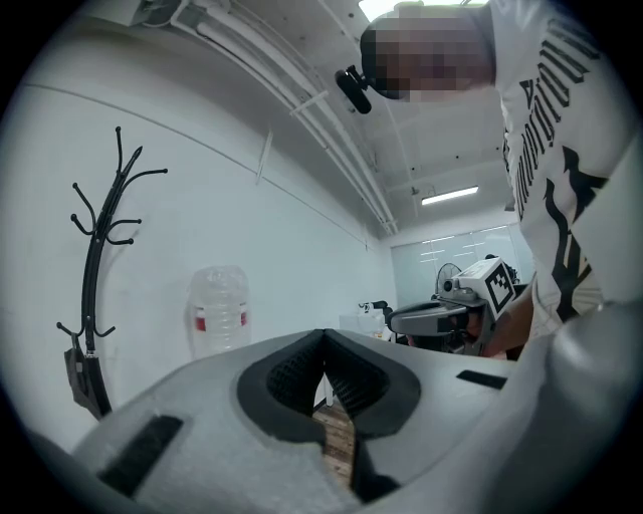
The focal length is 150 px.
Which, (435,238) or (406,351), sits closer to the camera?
(406,351)

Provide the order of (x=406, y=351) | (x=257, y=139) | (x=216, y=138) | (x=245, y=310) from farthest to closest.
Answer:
(x=257, y=139) > (x=216, y=138) > (x=245, y=310) > (x=406, y=351)

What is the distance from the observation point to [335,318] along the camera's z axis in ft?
5.406

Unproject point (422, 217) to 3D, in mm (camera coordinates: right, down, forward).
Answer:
(2474, -990, 3283)

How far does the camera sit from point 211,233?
30.71 inches

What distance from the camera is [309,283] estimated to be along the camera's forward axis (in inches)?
56.04

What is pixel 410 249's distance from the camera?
3.377 m

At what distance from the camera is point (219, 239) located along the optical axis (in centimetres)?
81.9

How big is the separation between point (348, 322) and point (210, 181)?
4.919ft

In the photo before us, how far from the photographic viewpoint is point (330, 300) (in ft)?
5.361

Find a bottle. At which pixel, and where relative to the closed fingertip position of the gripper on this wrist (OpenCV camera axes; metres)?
[219,310], offset (-0.431, 0.167, 0.426)

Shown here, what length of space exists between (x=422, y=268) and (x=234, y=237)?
3718 millimetres

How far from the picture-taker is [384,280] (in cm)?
342.5

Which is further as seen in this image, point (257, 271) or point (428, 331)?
point (257, 271)

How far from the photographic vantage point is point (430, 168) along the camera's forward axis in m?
2.385

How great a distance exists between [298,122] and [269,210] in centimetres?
153.3

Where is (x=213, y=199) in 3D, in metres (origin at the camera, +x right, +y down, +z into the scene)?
(-0.686, -0.367, 0.802)

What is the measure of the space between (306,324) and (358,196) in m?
2.612
